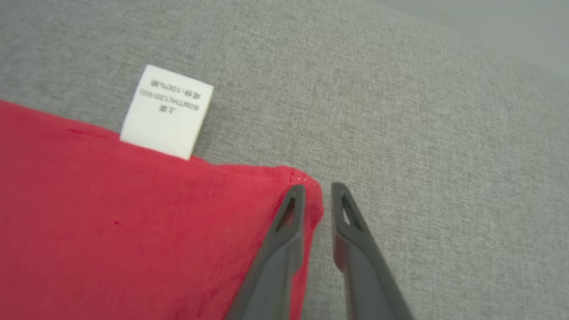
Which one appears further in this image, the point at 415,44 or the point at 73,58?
the point at 415,44

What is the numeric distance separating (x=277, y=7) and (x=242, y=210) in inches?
5.35

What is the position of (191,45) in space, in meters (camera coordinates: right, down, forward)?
(-0.048, -0.059, 0.145)

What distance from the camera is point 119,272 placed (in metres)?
0.09

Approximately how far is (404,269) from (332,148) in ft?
0.21

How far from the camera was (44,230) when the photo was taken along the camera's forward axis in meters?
0.09

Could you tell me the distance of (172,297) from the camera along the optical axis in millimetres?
92

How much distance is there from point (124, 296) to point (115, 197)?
0.112 ft

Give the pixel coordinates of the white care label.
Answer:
[167,110]

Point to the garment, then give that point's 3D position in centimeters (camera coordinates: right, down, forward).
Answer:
(93, 220), at (-6.6, 2.1, 9.8)

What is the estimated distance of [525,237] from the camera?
13.1 centimetres

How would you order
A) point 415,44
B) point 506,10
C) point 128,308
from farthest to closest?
point 506,10, point 415,44, point 128,308

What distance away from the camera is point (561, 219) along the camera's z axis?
0.463ft

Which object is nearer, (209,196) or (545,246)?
(209,196)

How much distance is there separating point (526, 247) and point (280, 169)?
0.14m

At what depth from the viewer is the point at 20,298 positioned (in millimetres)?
85

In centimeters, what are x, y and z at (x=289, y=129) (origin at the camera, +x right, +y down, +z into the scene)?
(0.3, -1.5, 13.3)

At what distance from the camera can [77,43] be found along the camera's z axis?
0.13 metres

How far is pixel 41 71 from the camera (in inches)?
4.89
